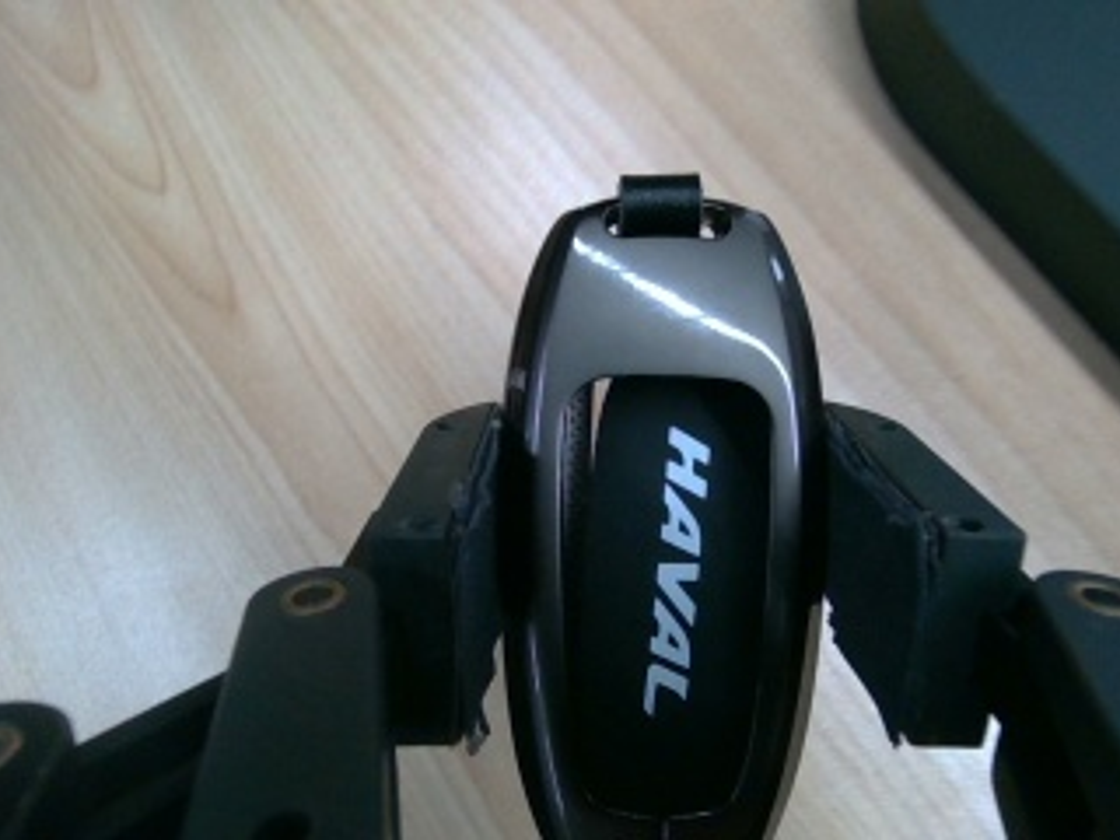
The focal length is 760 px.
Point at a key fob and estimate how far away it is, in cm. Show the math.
Location: (663, 491)
Edges: (505, 505), (824, 505)
Span in the image = 824 - 505 = 319 px
Actual span ≈ 3.5 cm
Depth = focal length * actual span / span in the image = 760 * 3.5 / 319 = 8.3 cm
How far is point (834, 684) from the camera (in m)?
0.167
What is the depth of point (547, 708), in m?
0.082
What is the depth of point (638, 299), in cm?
8.0
